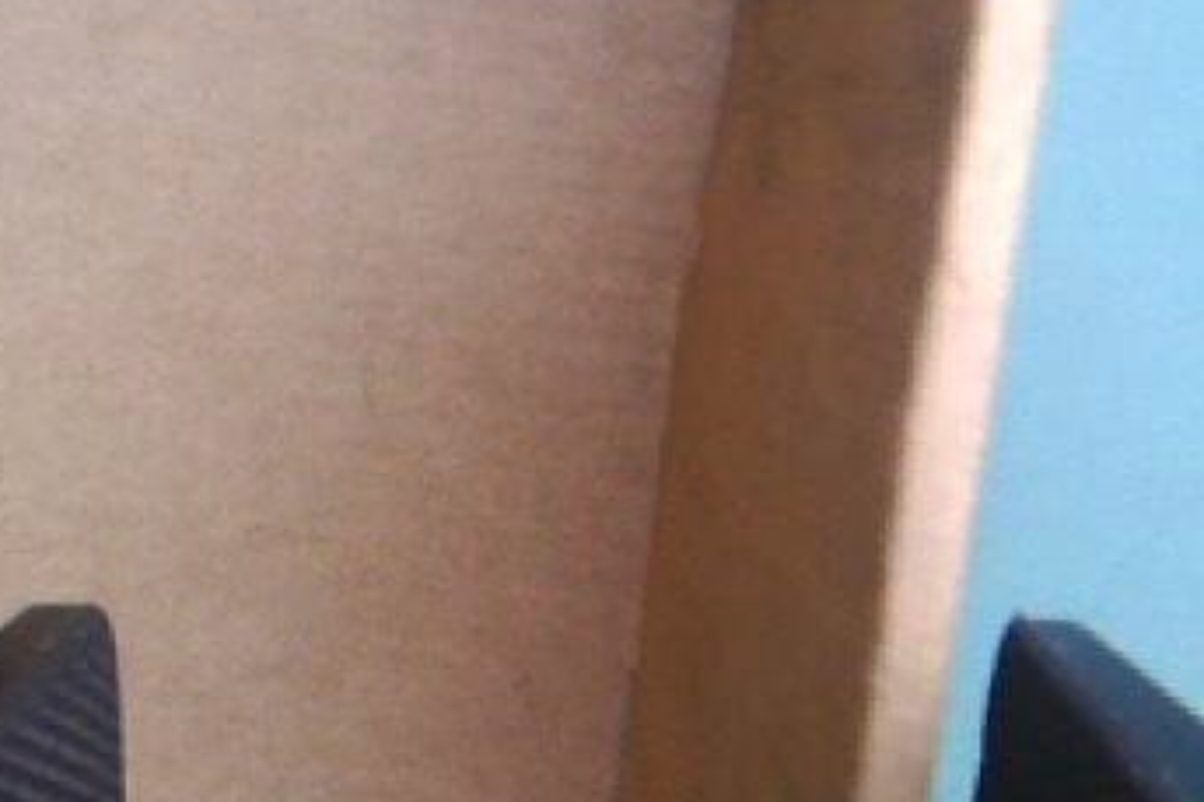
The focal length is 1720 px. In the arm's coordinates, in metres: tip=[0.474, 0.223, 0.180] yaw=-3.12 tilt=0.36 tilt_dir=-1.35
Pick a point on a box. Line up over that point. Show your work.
Box: pixel (330, 152)
Spot straight below the gripper: (583, 591)
Offset right in the picture: about -0.027 m
Offset up in the picture: about 0.045 m
Picture right, in the arm's axes = (cos(yaw), sin(yaw)) = (cos(-3.12), sin(-3.12)) = (-1.000, -0.022)
Picture up, in the arm's axes = (-sin(yaw), cos(yaw)) = (0.022, -1.000)
Move = offset right * picture right + offset up * picture up = -0.027 * (-1.000, -0.022) + 0.045 * (0.022, -1.000) = (0.028, -0.044) m
Goal = tip + move = (0.474, 0.223) + (0.028, -0.044) = (0.502, 0.179) m
Length of the move = sqrt(0.028^2 + (-0.044)^2) = 0.052 m
Already lined up (within 0.02 m)? 0.052 >= 0.02, so no
